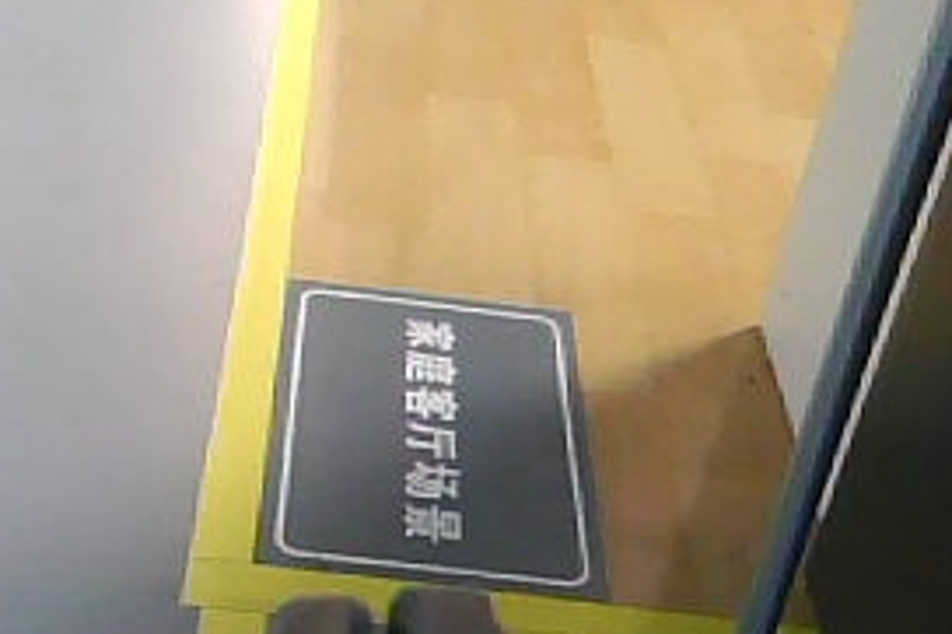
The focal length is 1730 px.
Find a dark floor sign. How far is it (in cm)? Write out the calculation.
Location: (428, 457)
Opposite edges: (277, 421), (587, 455)
Size in pixels = sqrt((587 - 277)^2 + (455 - 421)^2) = 312 px
Real size: about 29.3 cm
Distance = focal length * real size / size in pixels = 1730 * 29.3 / 312 = 162.5 cm
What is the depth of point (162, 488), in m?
1.535
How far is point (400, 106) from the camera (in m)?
2.184
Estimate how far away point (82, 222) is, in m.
1.879
